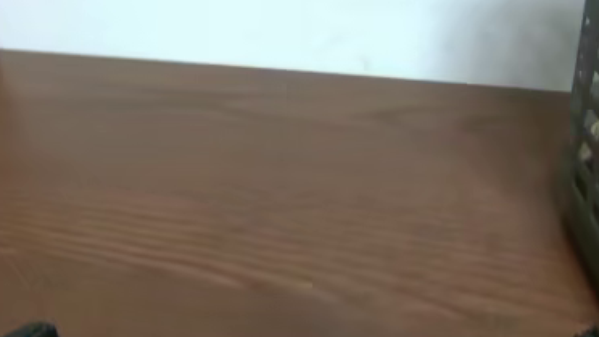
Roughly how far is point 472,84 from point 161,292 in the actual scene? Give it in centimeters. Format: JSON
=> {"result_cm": 42.4}
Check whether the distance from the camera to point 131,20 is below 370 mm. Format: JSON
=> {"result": false}
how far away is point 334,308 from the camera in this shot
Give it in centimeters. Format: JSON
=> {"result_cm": 31.9}
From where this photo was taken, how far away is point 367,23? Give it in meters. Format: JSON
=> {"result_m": 0.587}
